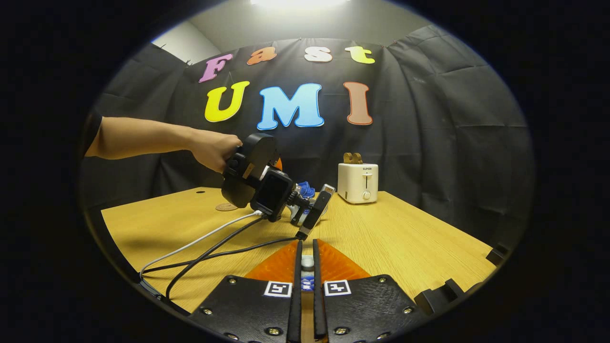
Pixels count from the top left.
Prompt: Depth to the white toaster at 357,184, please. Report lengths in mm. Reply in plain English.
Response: Measured from the camera, the white toaster at 357,184 is 528 mm away.

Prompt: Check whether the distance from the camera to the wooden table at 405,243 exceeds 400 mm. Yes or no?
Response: No

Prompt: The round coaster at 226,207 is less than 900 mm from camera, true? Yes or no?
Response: Yes

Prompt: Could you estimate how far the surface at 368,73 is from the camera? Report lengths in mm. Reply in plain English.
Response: From where the picture was taken, the surface at 368,73 is about 689 mm away.

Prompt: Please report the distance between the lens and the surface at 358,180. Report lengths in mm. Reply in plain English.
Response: In this image, the depth of the surface at 358,180 is roughly 526 mm.

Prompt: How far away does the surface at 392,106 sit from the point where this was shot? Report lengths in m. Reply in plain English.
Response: The surface at 392,106 has a depth from the camera of 0.707 m.

